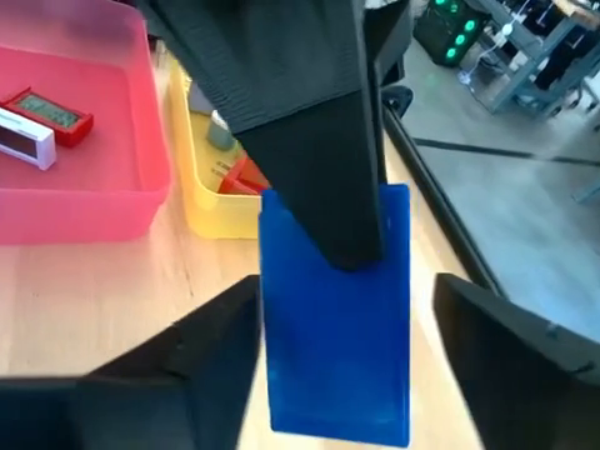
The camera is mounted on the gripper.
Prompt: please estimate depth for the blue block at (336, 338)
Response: Roughly 9.5 centimetres

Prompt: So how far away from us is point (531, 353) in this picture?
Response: Roughly 6.5 centimetres

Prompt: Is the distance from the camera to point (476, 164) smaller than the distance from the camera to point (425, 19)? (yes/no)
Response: Yes

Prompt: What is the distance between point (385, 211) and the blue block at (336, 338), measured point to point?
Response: Roughly 3.2 centimetres

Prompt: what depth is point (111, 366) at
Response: Roughly 6.2 centimetres

